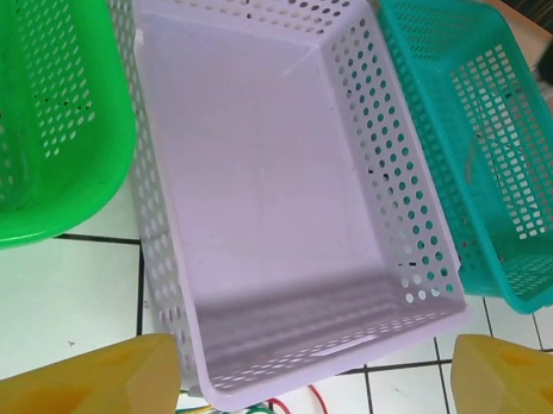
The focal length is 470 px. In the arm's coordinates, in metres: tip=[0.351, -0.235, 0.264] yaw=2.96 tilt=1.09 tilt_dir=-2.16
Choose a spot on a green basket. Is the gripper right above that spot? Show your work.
Green basket: pixel (1, 111)
Where the gripper would land: (49, 406)
Offset right in the image ≈ -0.073 m
Offset up in the image ≈ 0.175 m
Image right, in the arm's axes = (cos(yaw), sin(yaw)) = (cos(2.96), sin(2.96)) = (-0.984, 0.181)
Image up, in the arm's axes = (-sin(yaw), cos(yaw)) = (-0.181, -0.984)
Move = offset right × image right + offset up × image up = -0.073 × (-0.984, 0.181) + 0.175 × (-0.181, -0.984) = (0.040, -0.185) m
Goal = tip + move = (0.351, -0.235) + (0.040, -0.185) = (0.391, -0.420) m
Length of the move = √(0.040² + (-0.185)²) = 0.189 m
Lined up (within 0.02 m)? 0.189 ≥ 0.02, so no
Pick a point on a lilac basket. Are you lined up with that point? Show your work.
Lilac basket: pixel (407, 170)
Where the gripper would land: (49, 406)
Offset right in the image ≈ 0.248 m
Offset up in the image ≈ 0.209 m
Image right, in the arm's axes = (cos(yaw), sin(yaw)) = (cos(2.96), sin(2.96)) = (-0.984, 0.181)
Image up, in the arm's axes = (-sin(yaw), cos(yaw)) = (-0.181, -0.984)
Move = offset right × image right + offset up × image up = 0.248 × (-0.984, 0.181) + 0.209 × (-0.181, -0.984) = (-0.282, -0.161) m
Goal = tip + move = (0.351, -0.235) + (-0.282, -0.161) = (0.069, -0.396) m
Length of the move = √((-0.282)² + (-0.161)²) = 0.325 m
Lined up (within 0.02 m)? 0.325 ≥ 0.02, so no
